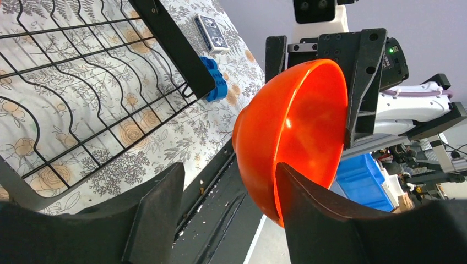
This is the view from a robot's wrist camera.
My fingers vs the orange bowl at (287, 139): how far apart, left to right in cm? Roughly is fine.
Right: 5 cm.
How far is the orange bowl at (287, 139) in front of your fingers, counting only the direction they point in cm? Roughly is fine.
4 cm.
